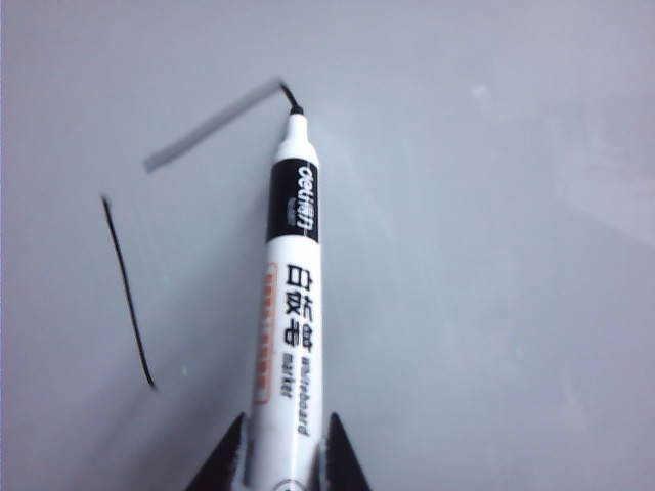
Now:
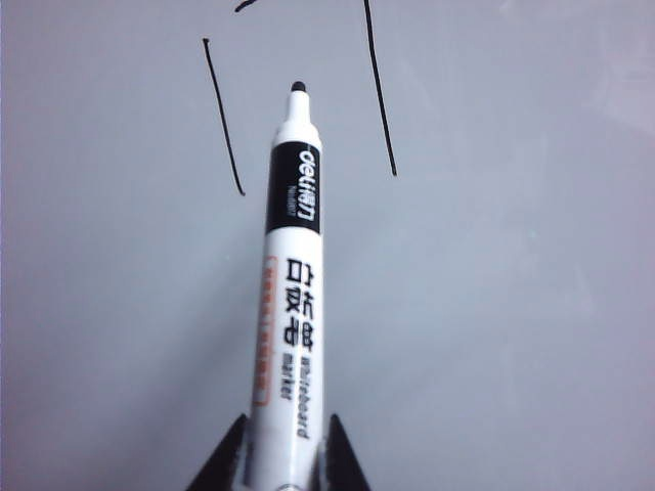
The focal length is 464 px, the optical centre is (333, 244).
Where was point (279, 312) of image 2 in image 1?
moved
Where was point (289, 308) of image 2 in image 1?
moved
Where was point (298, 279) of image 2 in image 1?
moved
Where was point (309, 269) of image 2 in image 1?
moved
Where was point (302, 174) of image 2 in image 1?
moved
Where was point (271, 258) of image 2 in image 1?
moved
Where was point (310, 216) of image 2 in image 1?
moved
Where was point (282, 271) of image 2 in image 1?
moved
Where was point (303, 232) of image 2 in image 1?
moved
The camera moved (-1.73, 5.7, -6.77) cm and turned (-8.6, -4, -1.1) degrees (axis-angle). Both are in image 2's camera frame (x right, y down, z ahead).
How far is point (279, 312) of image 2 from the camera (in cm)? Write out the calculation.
In image 1: it moved, so can't triangulate
Estimated depth: about 10.4 cm
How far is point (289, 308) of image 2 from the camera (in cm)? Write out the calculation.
In image 1: it moved, so can't triangulate
Estimated depth: about 10.5 cm
